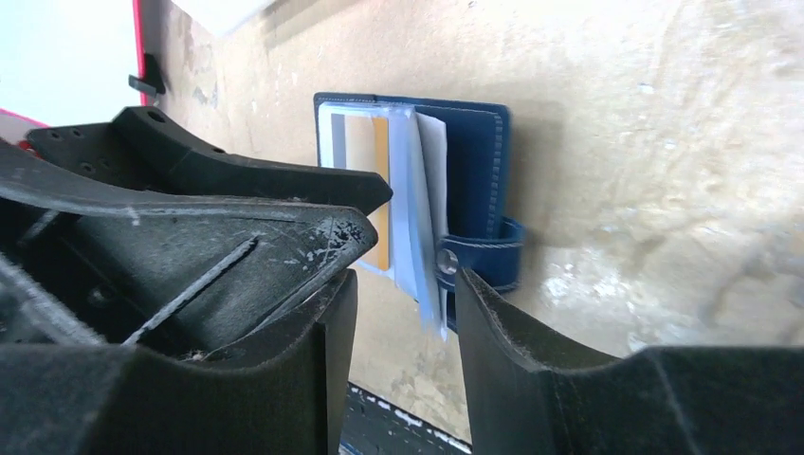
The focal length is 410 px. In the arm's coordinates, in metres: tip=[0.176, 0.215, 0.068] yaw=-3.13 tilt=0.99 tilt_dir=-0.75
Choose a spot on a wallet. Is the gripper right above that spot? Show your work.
Wallet: pixel (478, 246)
Spot straight below the gripper: (435, 266)
Error right in the picture ≈ 0.017 m
Error up in the picture ≈ 0.011 m
Picture right, in the arm's axes = (cos(yaw), sin(yaw)) = (cos(-3.13), sin(-3.13)) = (-1.000, -0.012)
Picture up, in the arm's axes = (-sin(yaw), cos(yaw)) = (0.012, -1.000)
Move = error right × picture right + error up × picture up = 0.017 × (-1.000, -0.012) + 0.011 × (0.012, -1.000) = (-0.017, -0.011) m
Goal = tip + move = (0.176, 0.215) + (-0.017, -0.011) = (0.159, 0.204) m
Distance to move = √((-0.017)² + (-0.011)²) = 0.02025 m
Lined up (within 0.02 m)? 0.02025 ≥ 0.02, so no
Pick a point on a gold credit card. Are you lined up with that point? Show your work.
Gold credit card: pixel (364, 128)
Spot straight below the gripper: (435, 266)
Error right in the picture ≈ -0.078 m
Error up in the picture ≈ 0.049 m
Picture right, in the arm's axes = (cos(yaw), sin(yaw)) = (cos(-3.13), sin(-3.13)) = (-1.000, -0.012)
Picture up, in the arm's axes = (-sin(yaw), cos(yaw)) = (0.012, -1.000)
Move = error right × picture right + error up × picture up = -0.078 × (-1.000, -0.012) + 0.049 × (0.012, -1.000) = (0.079, -0.048) m
Goal = tip + move = (0.176, 0.215) + (0.079, -0.048) = (0.255, 0.167) m
Distance to move = √(0.079² + (-0.048)²) = 0.092 m
Lined up (within 0.02 m)? 0.092 ≥ 0.02, so no
